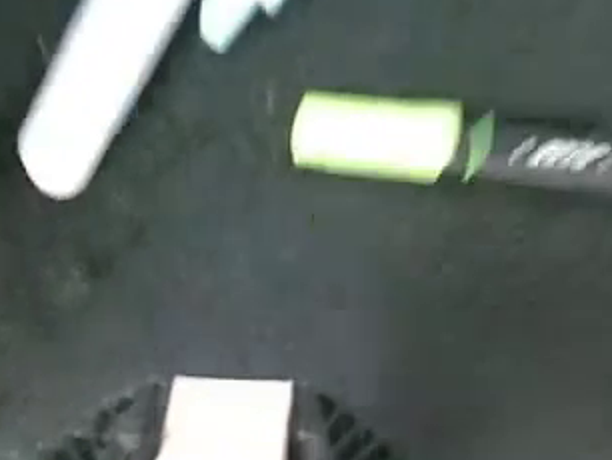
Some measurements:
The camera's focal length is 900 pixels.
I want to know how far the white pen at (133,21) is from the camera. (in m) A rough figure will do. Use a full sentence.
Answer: From the viewpoint of this photo, the white pen at (133,21) is 0.15 metres away.
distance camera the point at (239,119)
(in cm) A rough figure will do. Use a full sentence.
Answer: The distance from the camera to the point at (239,119) is 16 centimetres.
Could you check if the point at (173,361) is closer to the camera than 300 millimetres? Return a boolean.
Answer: true
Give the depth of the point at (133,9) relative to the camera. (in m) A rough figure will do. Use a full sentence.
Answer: Relative to the camera, the point at (133,9) sits at a depth of 0.14 metres.
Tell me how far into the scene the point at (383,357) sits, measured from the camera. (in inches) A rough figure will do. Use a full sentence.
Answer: In camera coordinates, the point at (383,357) has a depth of 7 inches.
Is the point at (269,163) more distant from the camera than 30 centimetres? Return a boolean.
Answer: false
